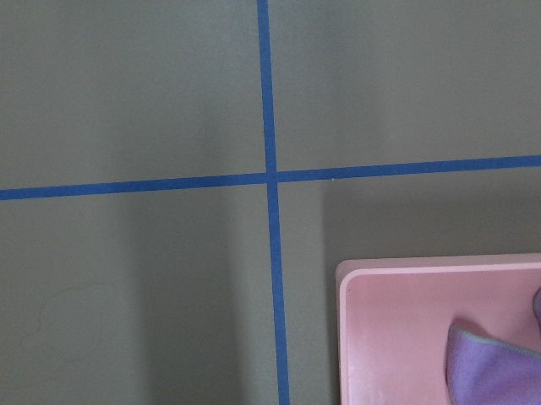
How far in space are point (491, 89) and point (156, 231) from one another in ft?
1.11

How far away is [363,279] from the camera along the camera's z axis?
0.36 m

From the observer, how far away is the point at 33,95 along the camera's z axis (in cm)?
37.7

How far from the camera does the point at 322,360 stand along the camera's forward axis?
36.4 cm

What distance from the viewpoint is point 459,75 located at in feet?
1.18

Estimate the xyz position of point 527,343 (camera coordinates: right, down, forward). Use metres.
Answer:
(0.233, 0.130, 0.355)

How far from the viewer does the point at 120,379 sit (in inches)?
14.66

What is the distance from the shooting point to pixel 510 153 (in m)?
0.36

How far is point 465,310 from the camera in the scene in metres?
0.36

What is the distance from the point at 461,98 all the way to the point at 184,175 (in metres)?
0.27

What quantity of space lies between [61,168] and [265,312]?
239 mm

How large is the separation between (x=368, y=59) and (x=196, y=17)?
16.8cm

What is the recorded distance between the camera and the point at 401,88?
0.36 meters

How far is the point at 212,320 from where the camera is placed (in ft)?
1.21

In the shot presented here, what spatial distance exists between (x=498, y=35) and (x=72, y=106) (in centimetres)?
40.6

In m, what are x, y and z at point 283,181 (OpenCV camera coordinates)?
(0.011, -0.018, 0.367)

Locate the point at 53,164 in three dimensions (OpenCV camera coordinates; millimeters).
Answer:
(-210, -35, 376)

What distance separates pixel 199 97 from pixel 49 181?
166mm
